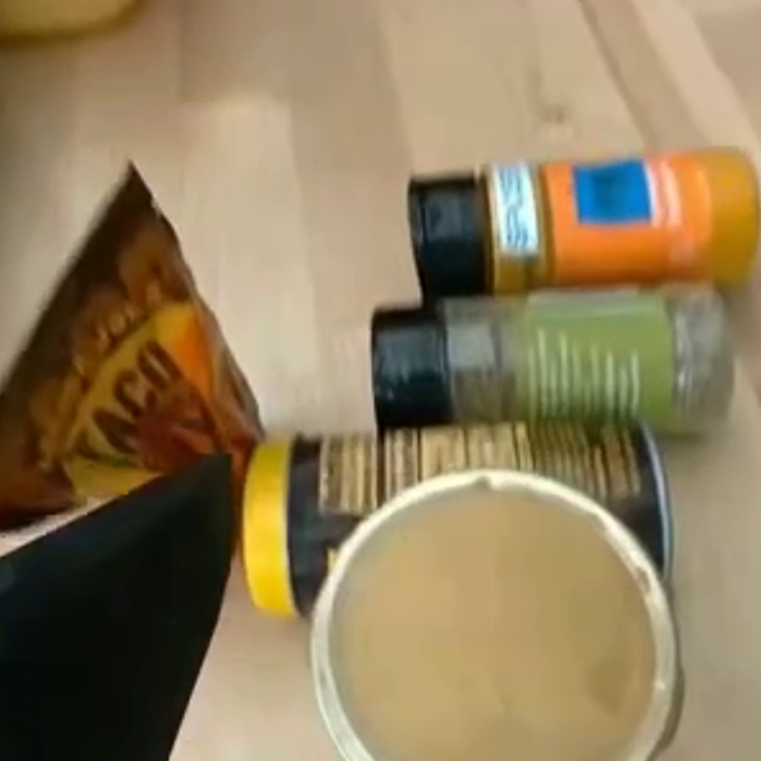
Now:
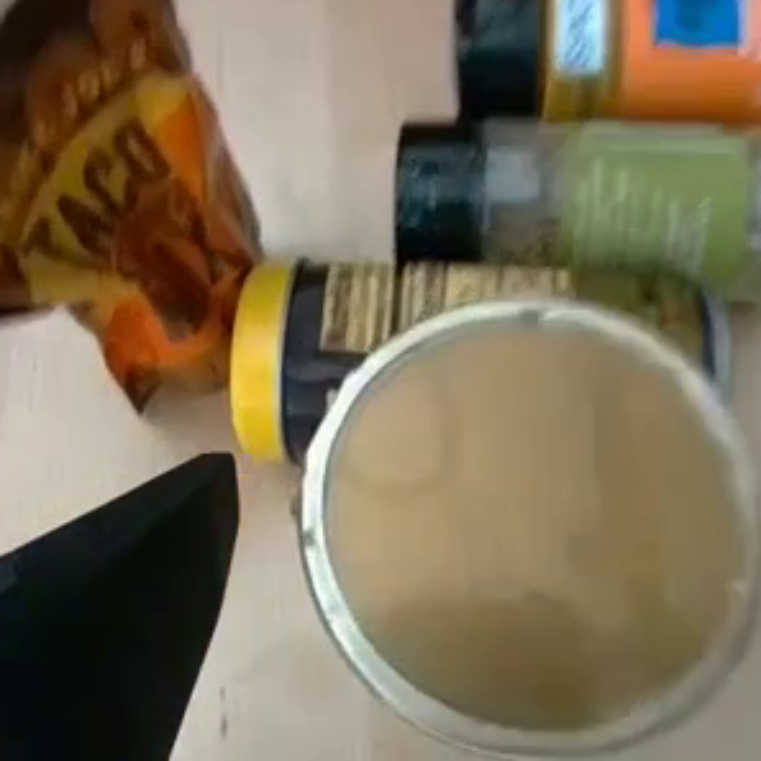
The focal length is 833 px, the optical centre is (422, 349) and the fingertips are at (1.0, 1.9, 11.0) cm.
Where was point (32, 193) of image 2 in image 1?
[74, 412]
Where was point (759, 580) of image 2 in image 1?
[677, 675]
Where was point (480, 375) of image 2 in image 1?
[446, 534]
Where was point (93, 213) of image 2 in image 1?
[122, 420]
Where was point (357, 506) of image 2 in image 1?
[357, 649]
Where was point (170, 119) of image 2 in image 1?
[181, 337]
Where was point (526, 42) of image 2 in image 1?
[471, 232]
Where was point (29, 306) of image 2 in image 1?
[72, 504]
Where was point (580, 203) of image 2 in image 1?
[530, 365]
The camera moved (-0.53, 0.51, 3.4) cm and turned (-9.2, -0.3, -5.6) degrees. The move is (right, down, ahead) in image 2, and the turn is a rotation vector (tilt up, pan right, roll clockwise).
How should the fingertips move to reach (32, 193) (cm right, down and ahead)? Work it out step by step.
Same point in image 1: (74, 412)
Lens distortion: small
With the camera's turn undone = (74, 412) rotated by (9.2, 0.3, 5.6) degrees = (80, 244)
Disparity in y = 244 − 193 = 51 px
Pixels from centre = 244 − 349 = -105 px
Depth = (focal length × move down − pixels from centre × move ahead) / disparity = (833 × 0.51 − (-105) × 3.4) / 51 = (424.83 − (-357)) / 51 = 781.83 / 51 = 15.3 cm
Right of the camera = (x − centre x) × depth / focal length = (32 − 422) × 15.3 / 833 = -7.2 cm
Down from the camera = (y − centre y) × depth / focal length = (193 − 349) × 15.3 / 833 = -2.9 cm
From the fingertips = (right, down, depth) − fingertips = (-7.2, -2.9, 15.3) − (1.0, 1.9, 11.0) = (-8.2, -4.8, 4.3) cm
Between the fingers? no
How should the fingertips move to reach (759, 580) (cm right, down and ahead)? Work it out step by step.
Same point in image 1: (677, 675)
Lens distortion: small
With the camera's turn undone = (677, 675) rotated by (9.2, 0.3, 5.6) degrees = (644, 551)
Disparity in x = 644 − 759 = -115 px
Pixels from centre = 644 − 422 = 222 px
Depth = (focal length × move right − pixels from centre × move ahead) / disparity = (833 × (-0.53) − 222 × 3.4) / (-115) = (-441.49 − 754.8) / (-115) = -1196.29 / (-115) = 10.4 cm
Right of the camera = (x − centre x) × depth / focal length = (759 − 422) × 10.4 / 833 = 4.2 cm
Down from the camera = (y − centre y) × depth / focal length = (580 − 349) × 10.4 / 833 = 2.9 cm
From the fingertips = (right, down, depth) − fingertips = (4.2, 2.9, 10.4) − (1.0, 1.9, 11.0) = (3.2, 1.0, -0.6) cm
Between the fingers? maybe
